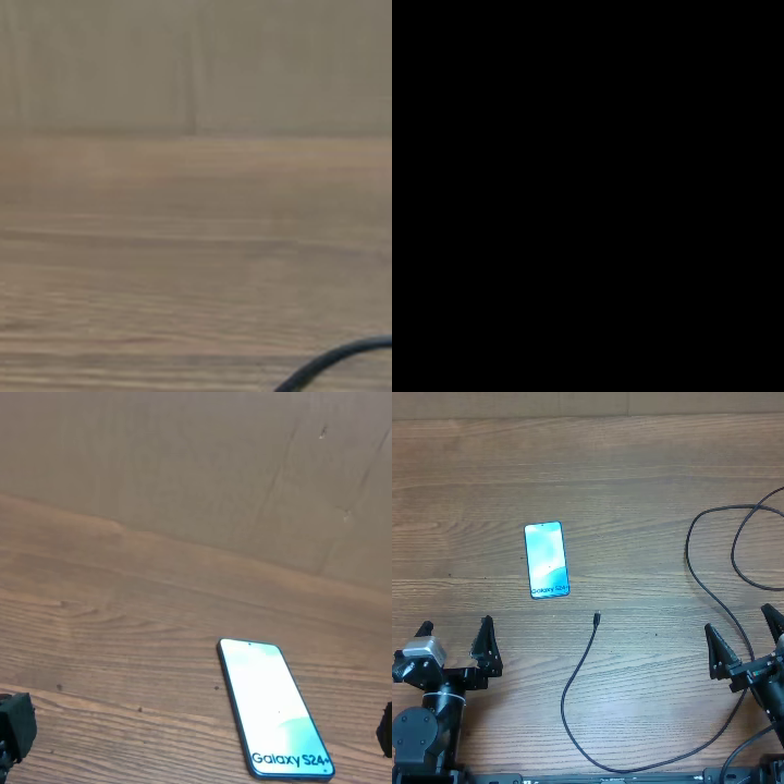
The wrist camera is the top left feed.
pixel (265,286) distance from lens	467 millimetres
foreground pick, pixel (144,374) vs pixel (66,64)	pixel (144,374)
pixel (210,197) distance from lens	561 millimetres
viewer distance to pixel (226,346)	423 millimetres
